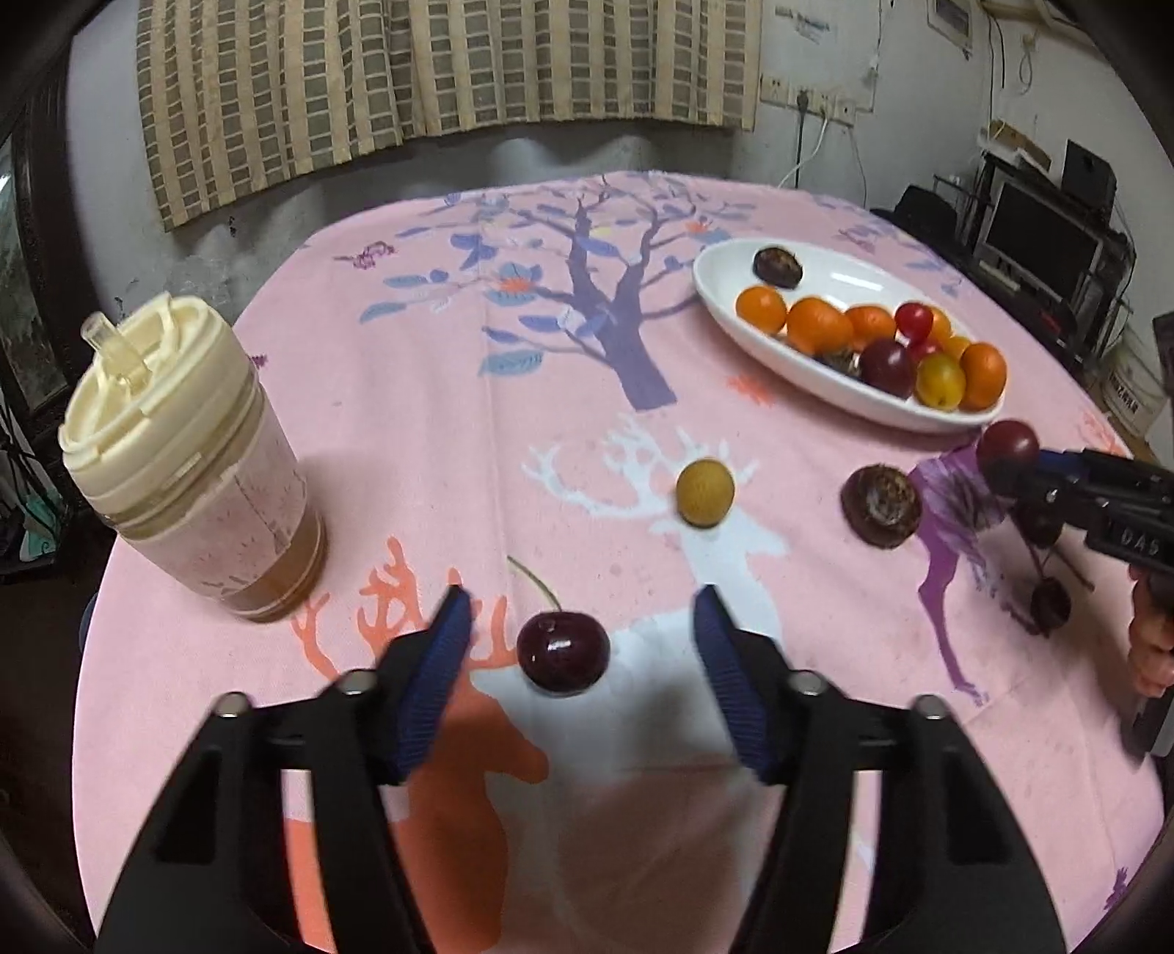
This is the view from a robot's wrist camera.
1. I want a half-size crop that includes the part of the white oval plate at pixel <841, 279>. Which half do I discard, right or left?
left
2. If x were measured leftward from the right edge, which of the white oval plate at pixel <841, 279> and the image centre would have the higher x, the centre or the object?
the centre
